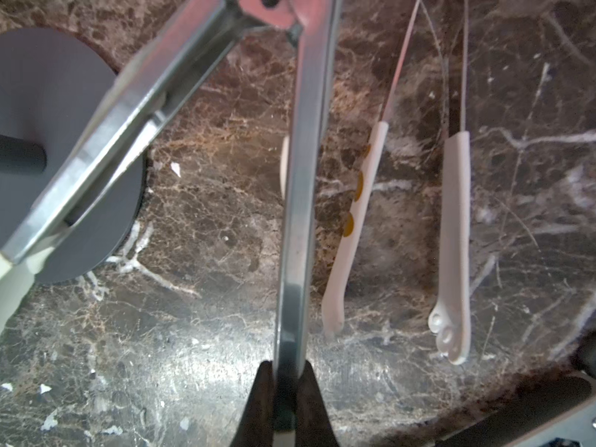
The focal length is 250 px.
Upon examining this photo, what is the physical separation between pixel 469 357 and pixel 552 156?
4.13 inches

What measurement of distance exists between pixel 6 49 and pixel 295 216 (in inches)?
8.34

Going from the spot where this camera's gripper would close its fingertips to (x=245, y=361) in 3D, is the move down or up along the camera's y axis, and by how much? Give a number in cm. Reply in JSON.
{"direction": "down", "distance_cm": 2.4}

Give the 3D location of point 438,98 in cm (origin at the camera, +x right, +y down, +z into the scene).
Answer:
(7.1, -6.0, 13.5)

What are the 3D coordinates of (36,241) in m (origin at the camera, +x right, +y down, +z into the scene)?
(-0.087, 0.005, 0.077)

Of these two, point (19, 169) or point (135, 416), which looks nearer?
point (19, 169)

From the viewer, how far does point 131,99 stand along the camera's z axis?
6.7 centimetres

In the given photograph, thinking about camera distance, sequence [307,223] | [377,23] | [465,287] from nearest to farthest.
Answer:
[307,223] < [465,287] < [377,23]

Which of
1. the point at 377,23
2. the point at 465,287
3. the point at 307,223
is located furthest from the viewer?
the point at 377,23

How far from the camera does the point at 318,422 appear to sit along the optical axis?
0.208 feet

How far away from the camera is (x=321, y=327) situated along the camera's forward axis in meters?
0.143

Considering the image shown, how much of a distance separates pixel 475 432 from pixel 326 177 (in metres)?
0.145

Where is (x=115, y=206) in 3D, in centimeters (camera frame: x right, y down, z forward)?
(-10.8, -0.9, 14.1)

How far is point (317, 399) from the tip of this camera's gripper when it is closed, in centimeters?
2.6

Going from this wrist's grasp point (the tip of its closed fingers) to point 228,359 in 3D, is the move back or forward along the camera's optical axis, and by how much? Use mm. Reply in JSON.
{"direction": "forward", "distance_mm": 52}

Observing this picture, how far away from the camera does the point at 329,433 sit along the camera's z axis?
6.1 cm

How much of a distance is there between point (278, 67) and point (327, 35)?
0.084 metres

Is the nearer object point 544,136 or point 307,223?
point 307,223

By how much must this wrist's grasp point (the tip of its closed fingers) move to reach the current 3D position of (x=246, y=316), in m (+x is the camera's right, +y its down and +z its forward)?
(-0.025, -0.002, 0.051)

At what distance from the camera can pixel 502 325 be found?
139mm

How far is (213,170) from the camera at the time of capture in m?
0.141

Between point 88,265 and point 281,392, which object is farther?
point 88,265

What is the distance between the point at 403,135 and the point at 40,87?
0.690ft

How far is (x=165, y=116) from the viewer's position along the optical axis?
0.083 metres

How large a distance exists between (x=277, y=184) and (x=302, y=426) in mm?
104

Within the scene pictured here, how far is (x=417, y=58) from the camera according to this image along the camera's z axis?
0.134m

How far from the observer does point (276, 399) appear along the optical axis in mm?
73
